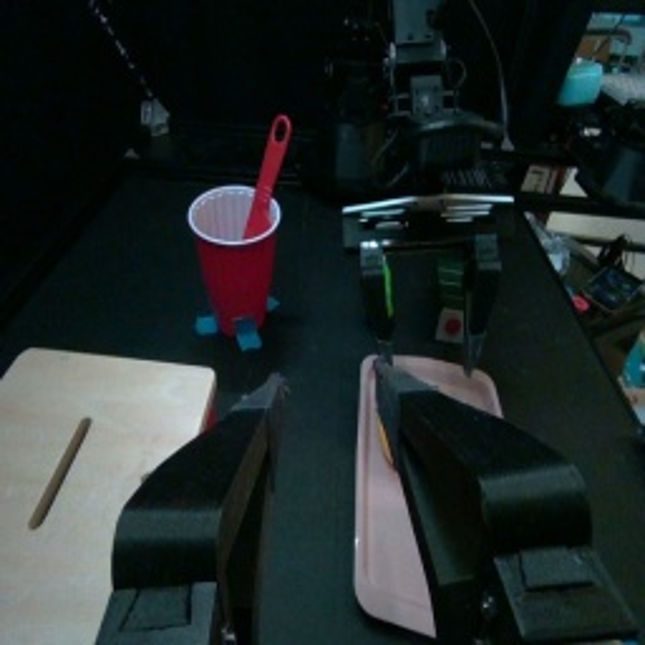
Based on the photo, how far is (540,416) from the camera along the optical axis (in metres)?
0.411

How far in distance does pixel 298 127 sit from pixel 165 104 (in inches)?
10.67

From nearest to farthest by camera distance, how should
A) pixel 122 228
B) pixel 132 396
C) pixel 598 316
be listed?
1. pixel 132 396
2. pixel 122 228
3. pixel 598 316

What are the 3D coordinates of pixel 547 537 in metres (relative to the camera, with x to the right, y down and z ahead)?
(0.041, 0.029, 0.072)

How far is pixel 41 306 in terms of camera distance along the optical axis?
472 millimetres

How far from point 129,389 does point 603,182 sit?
798 millimetres

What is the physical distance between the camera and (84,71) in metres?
0.598

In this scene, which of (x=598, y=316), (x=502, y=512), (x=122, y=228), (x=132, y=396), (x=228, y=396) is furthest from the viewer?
(x=598, y=316)

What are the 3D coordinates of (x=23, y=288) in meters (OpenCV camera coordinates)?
(-0.365, -0.034, 0.476)

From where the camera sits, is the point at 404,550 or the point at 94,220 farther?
the point at 94,220

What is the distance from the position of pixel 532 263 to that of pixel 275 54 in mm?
524

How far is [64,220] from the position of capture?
1.832 feet

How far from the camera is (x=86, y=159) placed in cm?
61.3

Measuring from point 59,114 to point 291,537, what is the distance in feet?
1.793

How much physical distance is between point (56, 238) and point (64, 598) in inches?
17.81

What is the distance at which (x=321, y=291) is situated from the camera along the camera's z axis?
51.6cm

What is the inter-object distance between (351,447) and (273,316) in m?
0.167

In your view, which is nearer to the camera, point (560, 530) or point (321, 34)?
point (560, 530)

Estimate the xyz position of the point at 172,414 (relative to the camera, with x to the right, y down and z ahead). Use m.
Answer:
(-0.102, 0.045, 0.266)

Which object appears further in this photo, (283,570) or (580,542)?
(283,570)

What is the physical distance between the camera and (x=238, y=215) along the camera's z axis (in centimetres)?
45.8

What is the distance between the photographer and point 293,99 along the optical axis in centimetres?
76.6

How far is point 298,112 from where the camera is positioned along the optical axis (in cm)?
77.7
